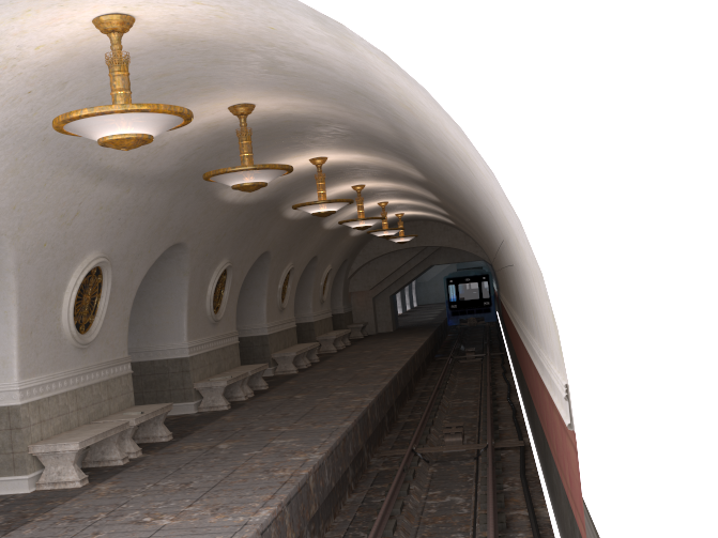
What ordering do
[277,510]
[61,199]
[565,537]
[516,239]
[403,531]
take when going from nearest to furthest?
[516,239]
[277,510]
[565,537]
[61,199]
[403,531]

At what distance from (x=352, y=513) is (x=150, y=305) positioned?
19.6 ft

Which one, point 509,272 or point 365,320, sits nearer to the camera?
point 509,272

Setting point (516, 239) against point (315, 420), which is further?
point (315, 420)

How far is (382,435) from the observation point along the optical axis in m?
17.6

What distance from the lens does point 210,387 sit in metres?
16.3

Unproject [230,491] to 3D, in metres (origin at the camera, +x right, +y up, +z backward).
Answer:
(-1.27, -2.20, -9.33)

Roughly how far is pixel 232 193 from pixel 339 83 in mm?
7118

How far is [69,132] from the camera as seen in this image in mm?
6926

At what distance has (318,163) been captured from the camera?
15228 millimetres

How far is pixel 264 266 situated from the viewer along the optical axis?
21.7m

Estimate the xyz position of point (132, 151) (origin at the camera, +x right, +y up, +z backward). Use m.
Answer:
(-2.54, 1.32, -10.58)

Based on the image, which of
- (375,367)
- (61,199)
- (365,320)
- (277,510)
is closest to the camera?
(277,510)

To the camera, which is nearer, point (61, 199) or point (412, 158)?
point (61, 199)

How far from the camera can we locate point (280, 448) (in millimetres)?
11627

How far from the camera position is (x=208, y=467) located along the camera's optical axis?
10.8 meters

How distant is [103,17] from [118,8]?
0.18 metres

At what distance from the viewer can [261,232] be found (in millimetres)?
19212

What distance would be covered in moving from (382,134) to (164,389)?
7.26 metres

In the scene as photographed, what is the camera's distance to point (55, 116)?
8.50 metres

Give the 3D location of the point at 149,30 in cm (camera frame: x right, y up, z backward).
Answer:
(-161, 183, -725)

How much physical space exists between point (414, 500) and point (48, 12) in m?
8.59

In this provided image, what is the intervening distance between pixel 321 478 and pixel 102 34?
5609 millimetres
